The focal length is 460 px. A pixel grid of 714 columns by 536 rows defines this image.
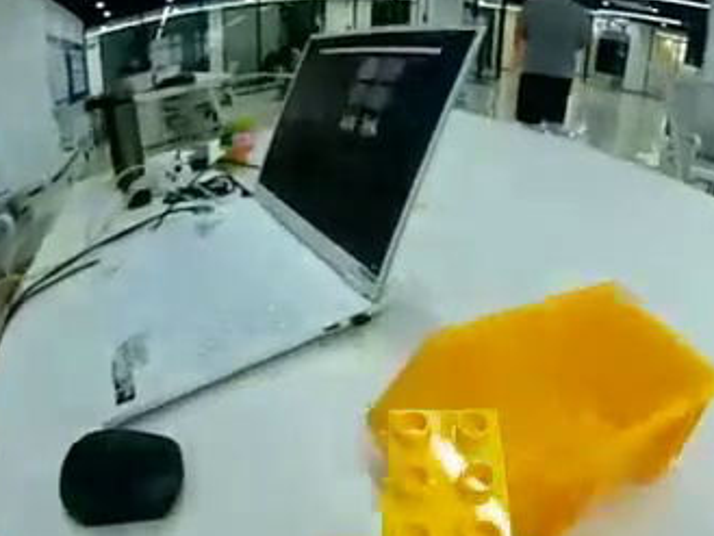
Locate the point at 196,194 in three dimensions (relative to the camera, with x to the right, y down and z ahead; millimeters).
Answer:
(-266, -126, 720)

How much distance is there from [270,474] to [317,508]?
0.134 ft

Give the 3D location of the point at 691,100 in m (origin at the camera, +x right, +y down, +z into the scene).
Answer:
(2.015, -1.182, 2.215)

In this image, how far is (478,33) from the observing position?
31.6cm

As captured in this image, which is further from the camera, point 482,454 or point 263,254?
point 263,254

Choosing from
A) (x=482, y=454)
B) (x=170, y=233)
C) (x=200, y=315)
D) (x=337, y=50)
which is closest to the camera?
(x=482, y=454)

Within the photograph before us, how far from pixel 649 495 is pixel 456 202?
1.547ft

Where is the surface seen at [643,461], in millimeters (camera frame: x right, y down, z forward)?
(154, 103, 197)

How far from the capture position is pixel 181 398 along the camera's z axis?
1.059ft

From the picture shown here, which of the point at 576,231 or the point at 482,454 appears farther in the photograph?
the point at 576,231

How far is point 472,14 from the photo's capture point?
5.029 metres

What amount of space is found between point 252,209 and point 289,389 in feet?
1.118

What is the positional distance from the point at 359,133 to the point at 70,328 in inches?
14.17

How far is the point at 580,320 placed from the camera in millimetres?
265

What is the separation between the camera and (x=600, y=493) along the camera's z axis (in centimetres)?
19.3

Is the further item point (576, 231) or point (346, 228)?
point (576, 231)

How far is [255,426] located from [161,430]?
73mm

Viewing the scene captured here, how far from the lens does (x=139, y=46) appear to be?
4.965m

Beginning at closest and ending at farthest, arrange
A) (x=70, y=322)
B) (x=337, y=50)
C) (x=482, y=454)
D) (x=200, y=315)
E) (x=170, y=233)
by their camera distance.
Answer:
(x=482, y=454), (x=200, y=315), (x=70, y=322), (x=337, y=50), (x=170, y=233)

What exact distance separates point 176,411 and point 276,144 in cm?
39.6

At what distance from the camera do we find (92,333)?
0.412 m

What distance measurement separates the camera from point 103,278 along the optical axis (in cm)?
49.7

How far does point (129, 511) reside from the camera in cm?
22.4
